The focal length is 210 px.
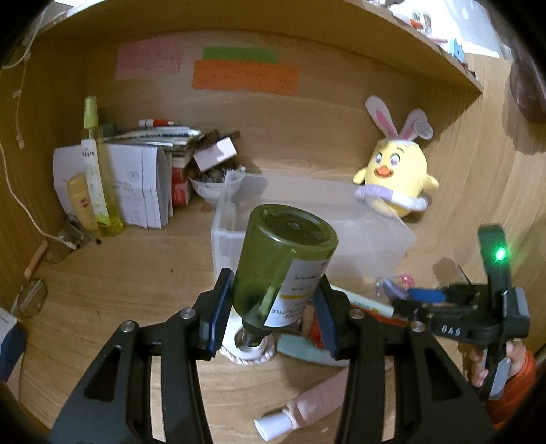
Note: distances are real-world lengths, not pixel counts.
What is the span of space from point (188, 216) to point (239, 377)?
269 millimetres

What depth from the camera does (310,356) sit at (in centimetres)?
15.9

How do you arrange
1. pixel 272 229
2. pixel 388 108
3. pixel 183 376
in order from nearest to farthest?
1. pixel 183 376
2. pixel 272 229
3. pixel 388 108

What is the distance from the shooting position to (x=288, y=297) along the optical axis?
3.29 inches

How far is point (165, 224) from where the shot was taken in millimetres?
314

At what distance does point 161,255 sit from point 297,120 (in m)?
0.361

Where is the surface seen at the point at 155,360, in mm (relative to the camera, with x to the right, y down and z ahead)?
(-106, 126, 136)

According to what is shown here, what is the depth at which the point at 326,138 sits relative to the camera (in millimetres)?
435

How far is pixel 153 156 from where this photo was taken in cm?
23.7

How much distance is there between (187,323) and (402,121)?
592 mm

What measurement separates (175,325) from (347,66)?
507mm

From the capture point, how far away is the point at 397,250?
0.239 metres

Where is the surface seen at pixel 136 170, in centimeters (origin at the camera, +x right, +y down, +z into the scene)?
(-19.1, -7.1, 24.4)

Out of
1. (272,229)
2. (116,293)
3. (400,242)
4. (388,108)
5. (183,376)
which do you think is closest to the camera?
(183,376)

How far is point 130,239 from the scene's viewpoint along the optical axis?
10.56 inches

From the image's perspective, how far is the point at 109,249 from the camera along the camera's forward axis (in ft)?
0.792

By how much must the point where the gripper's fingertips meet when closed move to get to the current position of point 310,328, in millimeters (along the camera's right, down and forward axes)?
(38, 74, 59)

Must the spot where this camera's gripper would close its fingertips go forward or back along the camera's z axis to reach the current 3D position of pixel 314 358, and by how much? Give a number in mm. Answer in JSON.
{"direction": "forward", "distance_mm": 28}

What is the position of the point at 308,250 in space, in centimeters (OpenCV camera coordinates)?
(1.3, 1.1, 7.7)

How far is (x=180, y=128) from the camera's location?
31.8cm

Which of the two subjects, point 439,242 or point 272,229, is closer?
point 272,229

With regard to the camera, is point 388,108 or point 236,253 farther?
point 388,108

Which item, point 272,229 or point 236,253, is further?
point 236,253

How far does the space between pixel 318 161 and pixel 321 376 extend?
0.425m

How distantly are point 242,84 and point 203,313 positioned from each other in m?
0.403

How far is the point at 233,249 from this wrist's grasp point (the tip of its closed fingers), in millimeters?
86

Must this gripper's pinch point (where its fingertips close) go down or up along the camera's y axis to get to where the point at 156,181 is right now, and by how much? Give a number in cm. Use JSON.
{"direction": "up", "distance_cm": 8.9}
